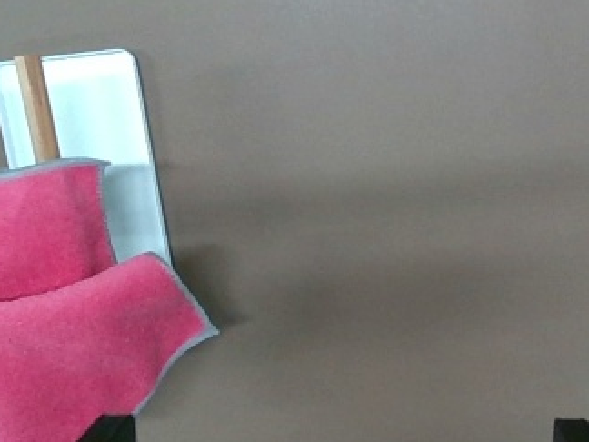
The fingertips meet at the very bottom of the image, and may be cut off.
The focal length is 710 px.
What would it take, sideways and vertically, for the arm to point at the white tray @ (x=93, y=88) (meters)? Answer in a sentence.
The move is 0.209 meters left and 0.087 meters up.

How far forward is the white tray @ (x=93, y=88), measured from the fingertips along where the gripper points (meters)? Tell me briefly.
Close to 0.358 meters.

